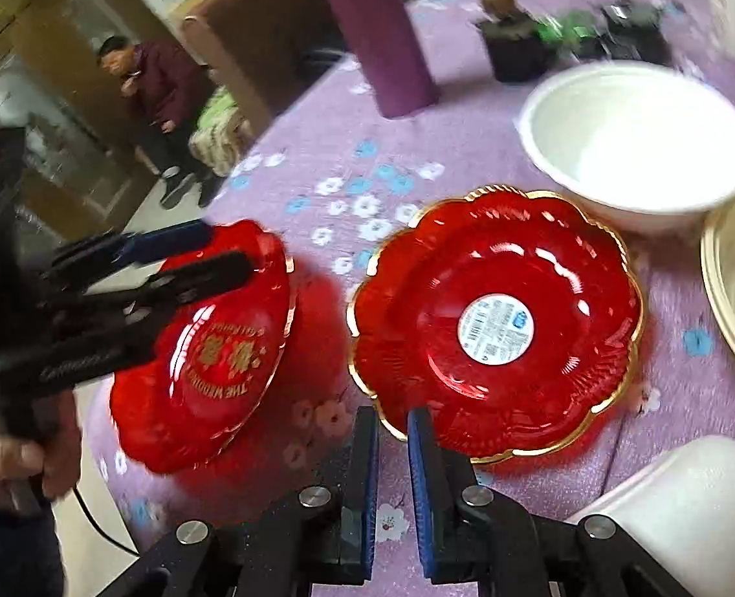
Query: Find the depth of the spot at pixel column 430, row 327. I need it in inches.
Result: 9.6 in
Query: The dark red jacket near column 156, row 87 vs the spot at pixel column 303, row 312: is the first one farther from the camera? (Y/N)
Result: Y
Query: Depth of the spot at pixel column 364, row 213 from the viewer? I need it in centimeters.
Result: 32.1 cm
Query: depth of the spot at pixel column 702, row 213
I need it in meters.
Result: 0.148 m
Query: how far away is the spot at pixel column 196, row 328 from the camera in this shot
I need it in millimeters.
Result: 338 mm
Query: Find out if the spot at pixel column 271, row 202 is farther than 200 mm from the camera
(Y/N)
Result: Y
